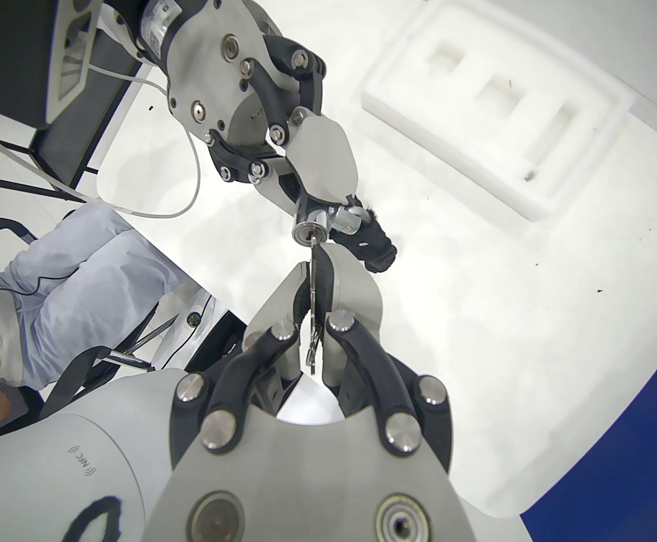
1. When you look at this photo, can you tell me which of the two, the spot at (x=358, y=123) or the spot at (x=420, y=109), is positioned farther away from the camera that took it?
The spot at (x=358, y=123).
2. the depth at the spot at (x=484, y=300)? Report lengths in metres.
0.336 meters.
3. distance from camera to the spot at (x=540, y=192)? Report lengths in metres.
0.290 meters.
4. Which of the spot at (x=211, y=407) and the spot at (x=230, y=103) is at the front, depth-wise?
The spot at (x=211, y=407).
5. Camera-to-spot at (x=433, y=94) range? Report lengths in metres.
0.321 meters.
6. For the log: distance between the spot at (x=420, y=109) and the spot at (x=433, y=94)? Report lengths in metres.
0.029 meters.
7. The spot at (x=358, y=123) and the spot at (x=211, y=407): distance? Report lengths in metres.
0.412 meters.
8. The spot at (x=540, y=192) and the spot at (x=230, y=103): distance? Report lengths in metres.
0.363 meters.
